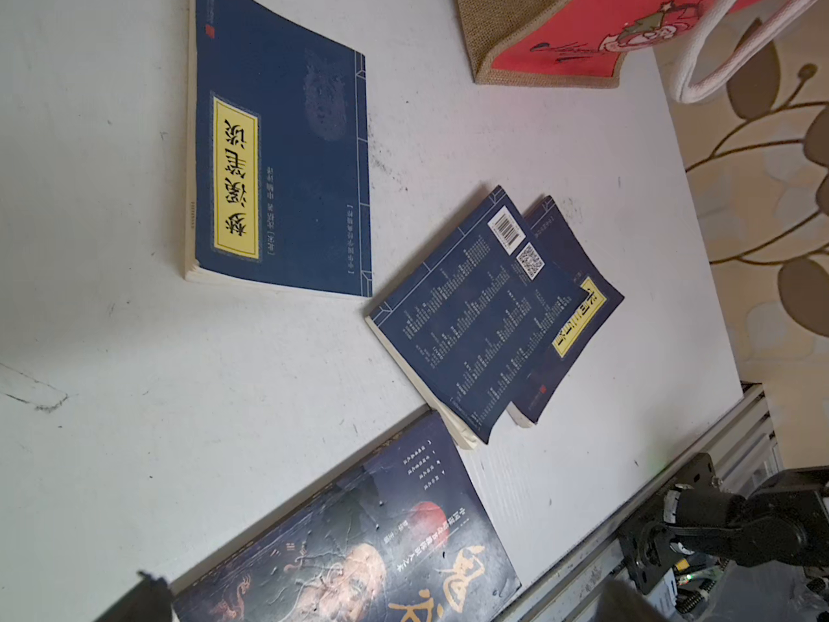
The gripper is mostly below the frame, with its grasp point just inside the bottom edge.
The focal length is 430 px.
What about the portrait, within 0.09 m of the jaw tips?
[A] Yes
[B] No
[B]
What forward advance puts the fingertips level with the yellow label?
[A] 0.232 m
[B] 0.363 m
[A]
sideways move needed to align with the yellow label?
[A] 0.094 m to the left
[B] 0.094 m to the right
[A]
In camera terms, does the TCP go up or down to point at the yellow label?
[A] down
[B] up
[B]
